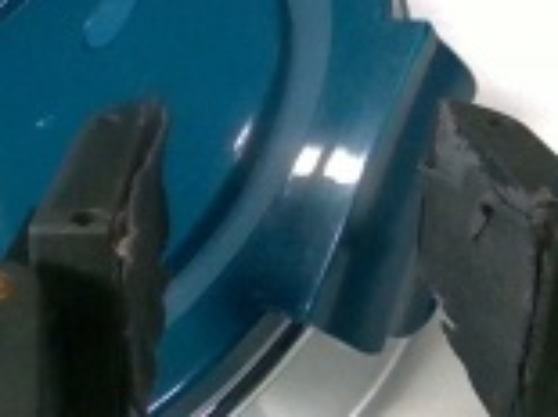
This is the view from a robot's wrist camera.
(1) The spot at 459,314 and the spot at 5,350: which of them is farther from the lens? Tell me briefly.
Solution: The spot at 459,314 is further.
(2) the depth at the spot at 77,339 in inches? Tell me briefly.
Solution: 3.0 in.
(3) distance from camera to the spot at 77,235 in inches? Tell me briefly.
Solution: Roughly 2.9 in.
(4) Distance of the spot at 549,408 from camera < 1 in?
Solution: no
